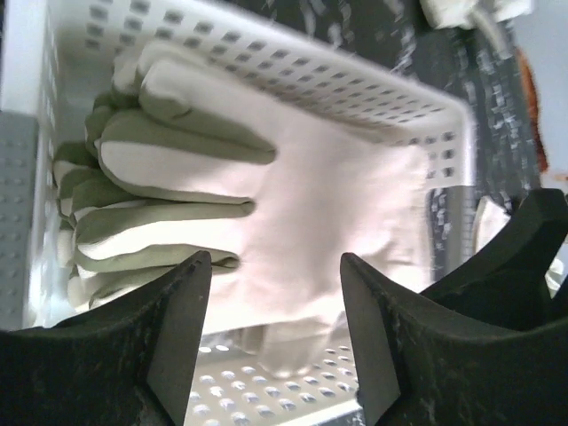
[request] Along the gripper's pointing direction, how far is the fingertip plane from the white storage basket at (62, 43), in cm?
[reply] Roughly 10 cm ahead of the tips.
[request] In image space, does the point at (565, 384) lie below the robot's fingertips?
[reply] Yes.
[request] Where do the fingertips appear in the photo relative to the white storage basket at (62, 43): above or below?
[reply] The fingertips appear below the white storage basket at (62, 43) in the photo.
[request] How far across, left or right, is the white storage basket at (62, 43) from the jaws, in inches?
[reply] 4 in left.
